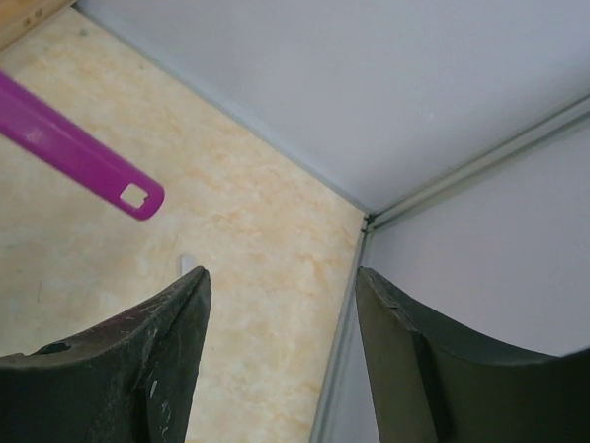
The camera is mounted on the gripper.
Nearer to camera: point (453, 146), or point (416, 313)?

Point (416, 313)

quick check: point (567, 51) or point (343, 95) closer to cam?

Point (567, 51)

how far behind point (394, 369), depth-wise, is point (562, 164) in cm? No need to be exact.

Around 39 cm

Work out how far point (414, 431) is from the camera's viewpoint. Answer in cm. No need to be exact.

Around 8 cm

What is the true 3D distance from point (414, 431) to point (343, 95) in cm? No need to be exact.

Around 57 cm

